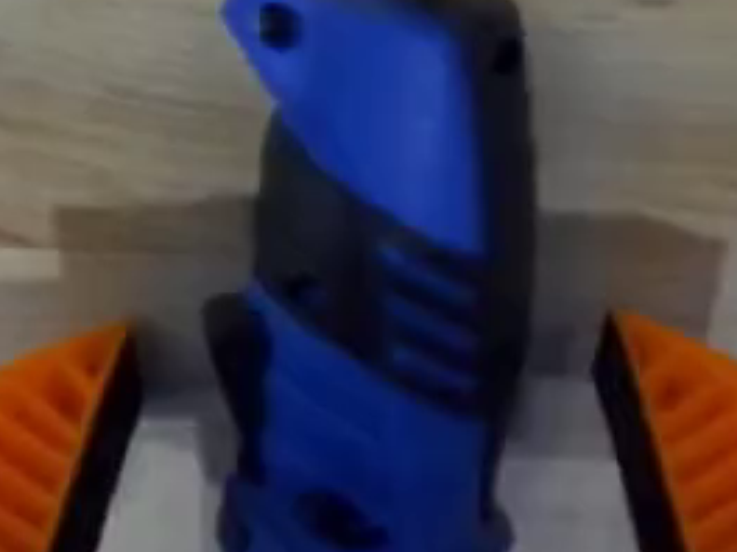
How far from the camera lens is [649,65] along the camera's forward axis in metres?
0.183

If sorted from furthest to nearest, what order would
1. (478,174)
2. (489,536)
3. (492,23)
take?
(489,536) > (492,23) > (478,174)

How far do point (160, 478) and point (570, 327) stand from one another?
9.3 centimetres

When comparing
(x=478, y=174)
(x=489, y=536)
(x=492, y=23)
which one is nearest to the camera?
(x=478, y=174)

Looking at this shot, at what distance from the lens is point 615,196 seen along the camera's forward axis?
194mm

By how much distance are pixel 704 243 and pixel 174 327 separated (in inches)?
4.13

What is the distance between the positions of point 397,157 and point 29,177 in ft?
0.248

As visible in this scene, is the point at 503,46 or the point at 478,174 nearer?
the point at 478,174

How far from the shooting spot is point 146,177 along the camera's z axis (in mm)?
188

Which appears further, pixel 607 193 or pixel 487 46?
pixel 607 193

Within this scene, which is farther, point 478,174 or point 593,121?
point 593,121

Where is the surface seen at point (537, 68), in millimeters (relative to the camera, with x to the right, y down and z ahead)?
(30, -37, 182)

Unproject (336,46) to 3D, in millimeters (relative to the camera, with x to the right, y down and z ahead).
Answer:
(-5, -36, 162)

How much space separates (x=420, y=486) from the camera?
174 millimetres

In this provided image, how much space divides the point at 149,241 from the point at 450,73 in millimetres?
72

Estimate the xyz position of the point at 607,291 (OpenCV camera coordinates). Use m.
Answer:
(0.047, 0.003, 0.204)

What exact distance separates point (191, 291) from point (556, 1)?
86 mm

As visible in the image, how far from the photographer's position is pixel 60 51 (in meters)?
0.176

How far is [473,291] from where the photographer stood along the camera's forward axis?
0.163 metres

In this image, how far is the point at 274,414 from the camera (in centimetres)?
17.3

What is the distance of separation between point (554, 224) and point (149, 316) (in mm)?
81

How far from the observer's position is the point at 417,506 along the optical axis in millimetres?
176

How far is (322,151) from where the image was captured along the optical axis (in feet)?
0.517
